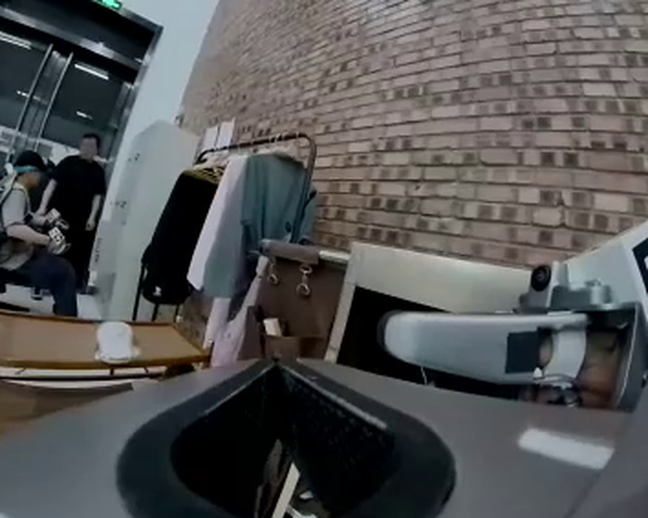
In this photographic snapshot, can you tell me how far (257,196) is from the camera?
0.963 meters

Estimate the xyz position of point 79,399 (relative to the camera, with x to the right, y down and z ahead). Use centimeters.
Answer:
(-76.3, 49.5, 64.3)

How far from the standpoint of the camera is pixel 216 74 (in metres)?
2.202

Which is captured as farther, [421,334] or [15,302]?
[15,302]

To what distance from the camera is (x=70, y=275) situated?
1429 millimetres

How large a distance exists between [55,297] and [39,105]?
7.083ft

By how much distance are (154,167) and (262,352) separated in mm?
2039

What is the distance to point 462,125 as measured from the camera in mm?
917

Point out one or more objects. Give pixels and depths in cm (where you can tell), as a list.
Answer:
- brick wall [507,61]
- clothes rack [249,205]: 92.8 cm

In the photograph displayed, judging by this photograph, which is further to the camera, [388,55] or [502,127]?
[388,55]

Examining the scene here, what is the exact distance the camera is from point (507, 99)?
82.0 cm

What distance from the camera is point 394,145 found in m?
1.076

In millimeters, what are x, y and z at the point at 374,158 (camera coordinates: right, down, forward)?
(220, -417, 1124)

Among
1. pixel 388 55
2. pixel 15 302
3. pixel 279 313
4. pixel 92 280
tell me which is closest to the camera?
pixel 279 313

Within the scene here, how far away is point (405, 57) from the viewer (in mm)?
1061

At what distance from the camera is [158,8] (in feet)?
6.996

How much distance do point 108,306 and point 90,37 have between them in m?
2.957

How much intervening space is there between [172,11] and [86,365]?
397.5 centimetres
